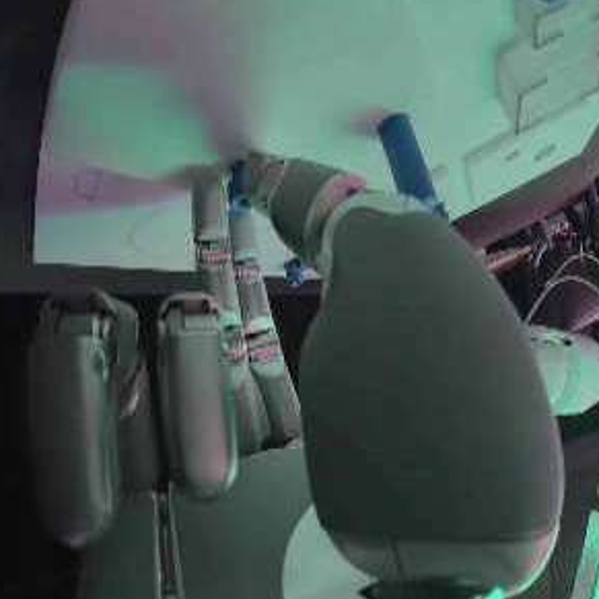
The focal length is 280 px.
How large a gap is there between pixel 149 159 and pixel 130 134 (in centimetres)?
1.6

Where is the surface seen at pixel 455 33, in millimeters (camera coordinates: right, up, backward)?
(65, 89, -84)

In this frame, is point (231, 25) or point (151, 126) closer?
point (231, 25)

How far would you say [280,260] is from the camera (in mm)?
281

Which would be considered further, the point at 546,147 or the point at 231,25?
the point at 546,147

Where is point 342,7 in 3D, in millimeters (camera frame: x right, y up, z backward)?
(14, 78, -72)

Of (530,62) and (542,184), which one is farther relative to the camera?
(542,184)

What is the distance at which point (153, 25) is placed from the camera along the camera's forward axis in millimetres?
61

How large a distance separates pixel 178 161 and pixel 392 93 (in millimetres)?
105

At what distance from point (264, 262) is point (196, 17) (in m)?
0.21

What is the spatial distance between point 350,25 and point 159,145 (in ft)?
0.29

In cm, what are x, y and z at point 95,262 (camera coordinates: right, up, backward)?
(-15.0, 2.0, -17.2)

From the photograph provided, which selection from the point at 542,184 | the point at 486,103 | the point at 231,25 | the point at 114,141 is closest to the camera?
the point at 231,25

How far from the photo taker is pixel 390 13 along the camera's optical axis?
0.07 meters

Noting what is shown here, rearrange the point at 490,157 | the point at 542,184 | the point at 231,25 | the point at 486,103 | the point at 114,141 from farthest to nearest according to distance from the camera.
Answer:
the point at 542,184, the point at 490,157, the point at 486,103, the point at 114,141, the point at 231,25

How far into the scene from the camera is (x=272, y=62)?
3.42 inches

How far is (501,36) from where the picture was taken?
83mm

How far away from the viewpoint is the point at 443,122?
0.14m

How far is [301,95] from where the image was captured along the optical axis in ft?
0.34

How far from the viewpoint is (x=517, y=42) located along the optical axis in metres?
0.09

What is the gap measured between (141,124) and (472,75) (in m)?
0.16

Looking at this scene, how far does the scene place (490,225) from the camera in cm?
41.9

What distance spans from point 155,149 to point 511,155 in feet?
0.83
